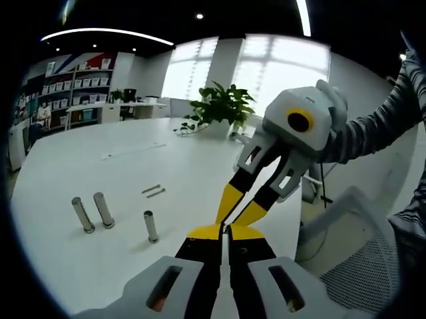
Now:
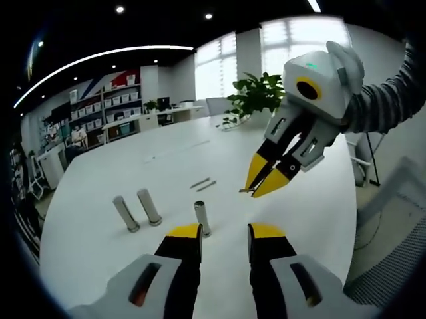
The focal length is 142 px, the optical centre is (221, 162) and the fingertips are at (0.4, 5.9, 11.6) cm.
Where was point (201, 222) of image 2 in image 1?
[150, 230]
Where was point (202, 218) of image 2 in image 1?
[150, 226]
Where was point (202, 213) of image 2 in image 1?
[150, 222]
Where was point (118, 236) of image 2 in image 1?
[75, 236]
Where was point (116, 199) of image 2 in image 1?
[75, 199]
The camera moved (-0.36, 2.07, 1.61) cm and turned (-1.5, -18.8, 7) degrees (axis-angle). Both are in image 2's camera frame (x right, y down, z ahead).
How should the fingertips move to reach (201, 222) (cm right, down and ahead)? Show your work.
In image 1: (150, 230)
Lens distortion: too large to triangulate
Estimated depth ~ 17.7 cm
Right of the camera ~ -2.7 cm
Down from the camera ~ 8.0 cm
From the fingertips = (right, down, depth) - fingertips = (-2.7, 8.0, 17.7) - (0.4, 5.9, 11.6) = (-3.1, 2.1, 6.1) cm
Is that point where the fingertips would close? no
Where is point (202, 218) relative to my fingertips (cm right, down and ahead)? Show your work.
In image 1: (150, 226)
Lens distortion: too large to triangulate
Estimated depth ~ 17.3 cm
Right of the camera ~ -2.6 cm
Down from the camera ~ 7.2 cm
From the fingertips = (right, down, depth) - fingertips = (-2.6, 7.2, 17.3) - (0.4, 5.9, 11.6) = (-3.0, 1.3, 5.7) cm
Is that point where the fingertips would close? no
